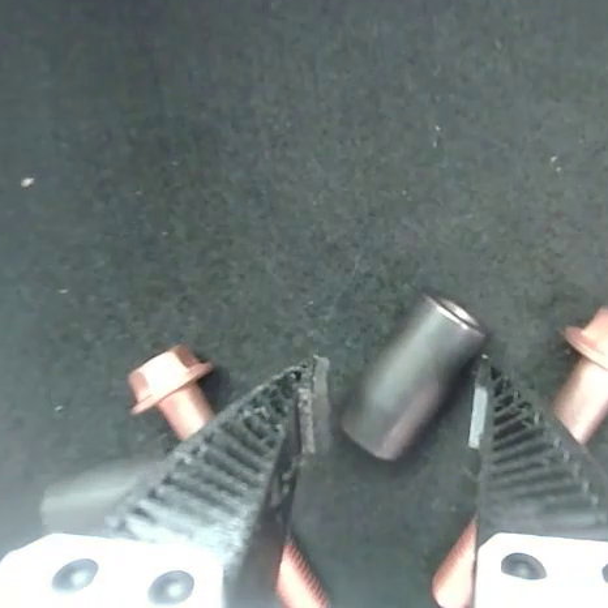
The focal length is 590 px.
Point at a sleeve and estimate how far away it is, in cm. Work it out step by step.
Location: (409, 369)
Edge pixels: (358, 445), (464, 309)
Apparent size = √((464 - 358)² + (445 - 309)²) = 172 px
Real size ≈ 3.7 cm
Depth = focal length × real size / apparent size = 590 × 3.7 / 172 = 12.7 cm
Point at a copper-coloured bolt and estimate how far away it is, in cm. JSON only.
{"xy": [607, 364], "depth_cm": 11.2}
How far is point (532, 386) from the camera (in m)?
0.128
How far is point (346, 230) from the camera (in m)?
0.139
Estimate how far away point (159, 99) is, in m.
0.153
